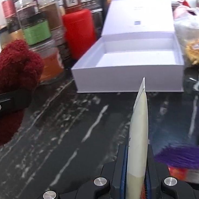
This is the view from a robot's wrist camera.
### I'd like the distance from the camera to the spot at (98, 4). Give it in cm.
52.5

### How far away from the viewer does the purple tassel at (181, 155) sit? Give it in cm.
15.6

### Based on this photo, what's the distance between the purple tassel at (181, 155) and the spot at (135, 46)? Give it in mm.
393

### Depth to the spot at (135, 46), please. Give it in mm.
479

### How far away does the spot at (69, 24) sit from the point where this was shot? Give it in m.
0.456

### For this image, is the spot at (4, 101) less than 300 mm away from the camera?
yes

